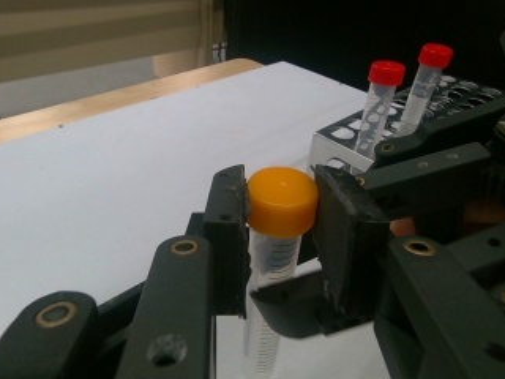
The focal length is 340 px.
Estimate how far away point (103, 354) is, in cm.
6.0
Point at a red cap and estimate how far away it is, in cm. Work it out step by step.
Position in the image: (387, 70)
Edge pixels: (370, 72), (403, 72)
Apparent span = 403 - 370 = 33 px
True span ~ 2.0 cm
Depth = focal length * true span / apparent span = 340 * 2.0 / 33 = 20.6 cm
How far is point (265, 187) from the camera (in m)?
0.099
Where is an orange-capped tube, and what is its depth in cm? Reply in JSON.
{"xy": [283, 188], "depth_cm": 9.9}
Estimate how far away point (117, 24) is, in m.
1.454
